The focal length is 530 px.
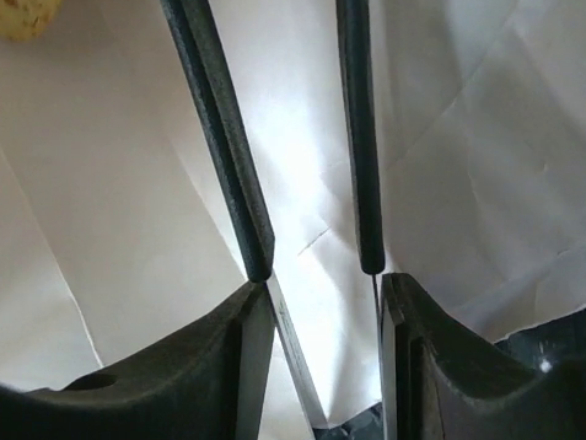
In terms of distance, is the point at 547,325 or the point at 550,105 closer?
the point at 550,105

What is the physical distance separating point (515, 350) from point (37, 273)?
0.520 feet

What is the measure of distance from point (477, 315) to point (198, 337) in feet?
0.273

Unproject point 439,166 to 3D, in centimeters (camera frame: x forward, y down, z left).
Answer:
(13.2, -1.4, -3.7)

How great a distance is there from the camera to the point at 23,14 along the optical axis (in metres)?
0.146

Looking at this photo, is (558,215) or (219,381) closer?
(219,381)

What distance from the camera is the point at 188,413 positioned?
72 mm

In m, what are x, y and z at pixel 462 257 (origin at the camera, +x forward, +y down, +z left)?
(0.139, 0.010, -0.046)

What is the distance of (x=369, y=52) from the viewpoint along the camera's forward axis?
0.412 feet

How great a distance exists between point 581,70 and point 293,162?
0.090m

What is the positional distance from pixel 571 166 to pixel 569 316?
40mm

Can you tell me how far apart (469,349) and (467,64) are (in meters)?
0.063

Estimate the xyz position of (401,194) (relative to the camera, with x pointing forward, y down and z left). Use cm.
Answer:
(14.5, -0.7, -3.0)

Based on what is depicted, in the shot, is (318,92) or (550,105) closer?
(550,105)

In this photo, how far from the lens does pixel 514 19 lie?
101mm

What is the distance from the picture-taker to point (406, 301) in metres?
0.111

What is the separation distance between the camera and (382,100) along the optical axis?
134mm

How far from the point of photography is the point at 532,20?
9.8 centimetres

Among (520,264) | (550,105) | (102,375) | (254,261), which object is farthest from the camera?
(254,261)

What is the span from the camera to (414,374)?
0.084 m

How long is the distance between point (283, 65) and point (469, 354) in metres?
0.100

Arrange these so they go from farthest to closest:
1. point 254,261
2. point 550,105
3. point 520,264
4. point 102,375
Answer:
point 254,261 → point 520,264 → point 550,105 → point 102,375

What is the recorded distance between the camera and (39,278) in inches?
7.65
